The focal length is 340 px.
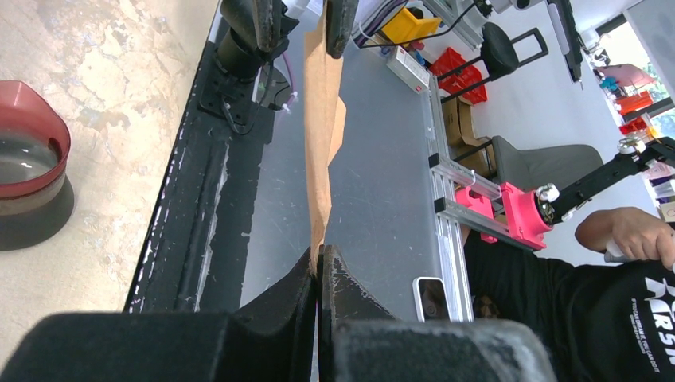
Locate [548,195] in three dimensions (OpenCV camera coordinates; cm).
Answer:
(49.5, 0.3, 81.6)

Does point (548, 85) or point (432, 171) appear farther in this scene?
point (548, 85)

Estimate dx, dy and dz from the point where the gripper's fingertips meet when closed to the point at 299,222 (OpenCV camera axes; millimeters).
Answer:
(-54, 16, 346)

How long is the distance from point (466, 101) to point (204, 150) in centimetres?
269.3

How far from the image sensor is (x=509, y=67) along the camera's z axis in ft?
5.959

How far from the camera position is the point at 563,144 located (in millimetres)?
2273

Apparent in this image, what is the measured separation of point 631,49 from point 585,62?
13.05 inches

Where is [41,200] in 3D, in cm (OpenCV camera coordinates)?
(-22.5, 0.4, 25.3)

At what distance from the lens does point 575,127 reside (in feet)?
7.382

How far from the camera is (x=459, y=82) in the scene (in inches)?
101.62

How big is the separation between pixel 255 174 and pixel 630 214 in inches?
32.55

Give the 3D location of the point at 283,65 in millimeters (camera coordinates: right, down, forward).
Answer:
(-104, -226, 601)

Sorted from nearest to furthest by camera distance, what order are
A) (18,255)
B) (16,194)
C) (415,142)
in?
(16,194) → (18,255) → (415,142)

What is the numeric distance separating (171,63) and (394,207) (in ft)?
1.399

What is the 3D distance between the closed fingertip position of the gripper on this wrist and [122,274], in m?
0.293

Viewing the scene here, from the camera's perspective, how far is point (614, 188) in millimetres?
1977

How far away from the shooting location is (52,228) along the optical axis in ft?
1.000

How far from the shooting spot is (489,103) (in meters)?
2.800

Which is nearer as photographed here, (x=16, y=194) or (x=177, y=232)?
(x=16, y=194)

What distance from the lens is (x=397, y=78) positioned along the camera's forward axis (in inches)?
32.60

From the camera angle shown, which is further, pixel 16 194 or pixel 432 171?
pixel 432 171

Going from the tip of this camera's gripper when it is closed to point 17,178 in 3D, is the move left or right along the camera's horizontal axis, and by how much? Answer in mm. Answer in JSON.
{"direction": "left", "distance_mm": 260}

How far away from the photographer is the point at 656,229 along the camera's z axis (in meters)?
0.725

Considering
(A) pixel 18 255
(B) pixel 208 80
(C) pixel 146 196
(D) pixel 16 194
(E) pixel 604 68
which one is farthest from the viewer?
(E) pixel 604 68

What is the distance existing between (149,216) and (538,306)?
0.928 meters

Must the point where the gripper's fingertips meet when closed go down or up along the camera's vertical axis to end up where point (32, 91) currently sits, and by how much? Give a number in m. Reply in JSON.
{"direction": "up", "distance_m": 0.097}
